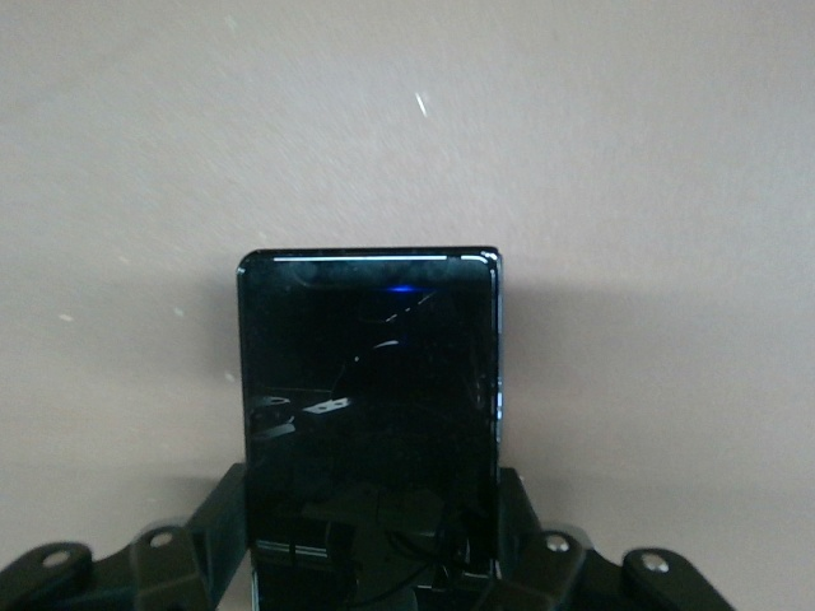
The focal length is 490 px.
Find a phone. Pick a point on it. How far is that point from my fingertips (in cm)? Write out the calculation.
Where the fingertips would meet: pixel (378, 486), depth ≈ 16.4 cm
Phone: pixel (372, 344), depth ≈ 13.1 cm
Forward = object depth - fingertip depth = 13.1 - 16.4 = -3.3 cm
Right of the fingertips ≈ 0.1 cm
Down from the fingertips ≈ -5.0 cm
Distance = sqrt(forward^2 + right^2 + down^2) = sqrt((-3.3)^2 + 0.1^2 + (-5.0)^2) = 6.0 cm
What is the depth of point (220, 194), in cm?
14.2
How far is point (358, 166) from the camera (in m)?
0.141
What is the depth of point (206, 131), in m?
0.140
